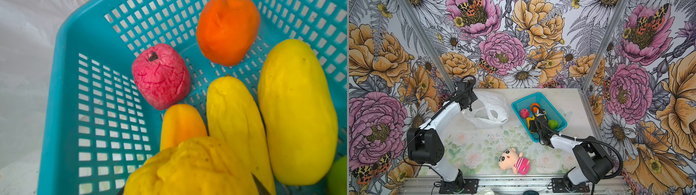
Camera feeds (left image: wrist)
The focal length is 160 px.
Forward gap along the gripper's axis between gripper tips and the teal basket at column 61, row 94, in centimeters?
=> 5.3
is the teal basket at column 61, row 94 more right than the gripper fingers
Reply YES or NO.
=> NO
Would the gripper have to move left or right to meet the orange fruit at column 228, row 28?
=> right
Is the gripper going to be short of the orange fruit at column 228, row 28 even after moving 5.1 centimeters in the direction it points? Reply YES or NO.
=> YES
